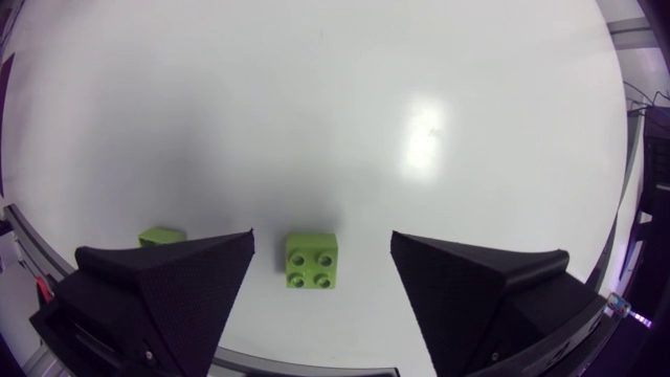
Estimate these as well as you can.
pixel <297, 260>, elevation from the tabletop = 2 cm
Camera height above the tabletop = 15 cm
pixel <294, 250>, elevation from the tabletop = 2 cm
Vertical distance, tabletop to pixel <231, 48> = 0 cm
